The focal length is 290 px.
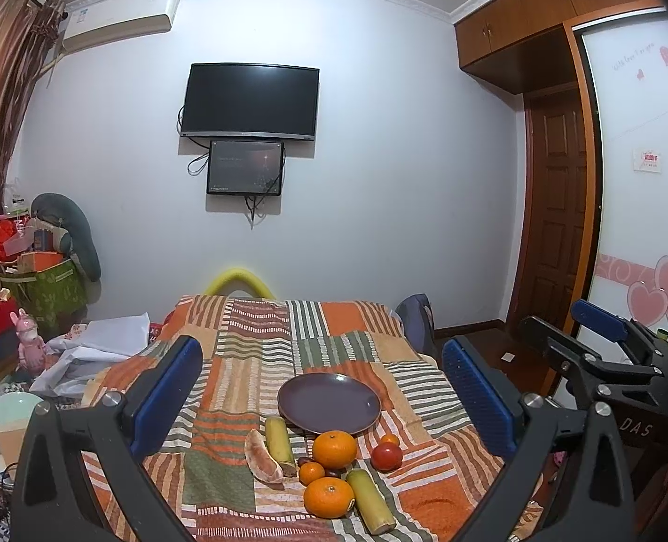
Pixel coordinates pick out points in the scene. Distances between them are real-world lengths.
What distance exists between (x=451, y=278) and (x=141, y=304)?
6.774ft

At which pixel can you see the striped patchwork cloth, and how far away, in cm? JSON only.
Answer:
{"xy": [247, 357], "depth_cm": 64.8}

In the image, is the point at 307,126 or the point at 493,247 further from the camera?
the point at 493,247

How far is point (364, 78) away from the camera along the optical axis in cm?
146.7

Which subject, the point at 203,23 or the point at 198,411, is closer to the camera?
the point at 198,411

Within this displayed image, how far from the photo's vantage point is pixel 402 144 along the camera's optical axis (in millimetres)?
1634

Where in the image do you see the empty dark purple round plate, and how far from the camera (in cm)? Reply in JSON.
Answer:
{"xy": [329, 404], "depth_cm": 51.7}

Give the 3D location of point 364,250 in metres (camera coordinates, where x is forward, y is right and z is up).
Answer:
(1.732, 0.181, 0.125)

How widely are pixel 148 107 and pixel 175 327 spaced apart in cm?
131.2

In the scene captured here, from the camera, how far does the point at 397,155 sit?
164.4cm

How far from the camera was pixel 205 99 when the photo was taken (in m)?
1.212

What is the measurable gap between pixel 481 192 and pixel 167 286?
7.174 ft

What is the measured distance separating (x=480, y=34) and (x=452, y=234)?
148.0cm

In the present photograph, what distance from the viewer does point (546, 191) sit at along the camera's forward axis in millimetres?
1693

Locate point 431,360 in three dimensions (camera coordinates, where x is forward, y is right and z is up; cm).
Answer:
(78.1, 28.5, -26.2)

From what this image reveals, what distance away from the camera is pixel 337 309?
2.970ft

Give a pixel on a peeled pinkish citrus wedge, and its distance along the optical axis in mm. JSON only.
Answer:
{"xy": [262, 455], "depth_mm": 342}

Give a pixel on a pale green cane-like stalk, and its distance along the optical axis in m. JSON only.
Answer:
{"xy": [370, 501], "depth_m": 0.277}

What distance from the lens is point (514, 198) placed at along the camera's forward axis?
1.993m

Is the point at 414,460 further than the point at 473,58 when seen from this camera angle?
No

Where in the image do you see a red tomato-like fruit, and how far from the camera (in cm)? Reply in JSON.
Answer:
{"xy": [387, 456], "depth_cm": 36.7}

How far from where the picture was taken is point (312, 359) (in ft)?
2.272
